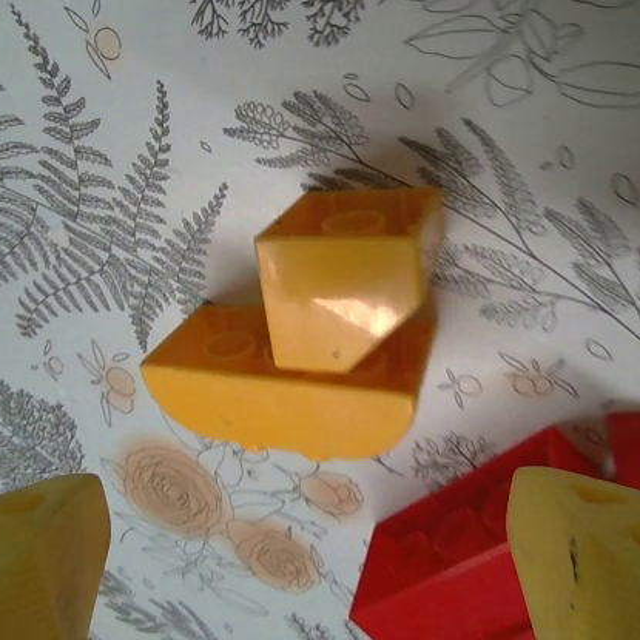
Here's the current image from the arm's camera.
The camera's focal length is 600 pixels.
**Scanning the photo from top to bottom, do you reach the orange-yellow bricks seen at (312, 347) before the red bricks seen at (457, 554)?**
yes

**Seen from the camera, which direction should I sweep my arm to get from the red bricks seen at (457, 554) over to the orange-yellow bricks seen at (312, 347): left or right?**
left

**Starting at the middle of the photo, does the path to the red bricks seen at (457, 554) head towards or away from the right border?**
towards

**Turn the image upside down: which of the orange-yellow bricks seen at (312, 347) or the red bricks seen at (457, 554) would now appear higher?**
the red bricks

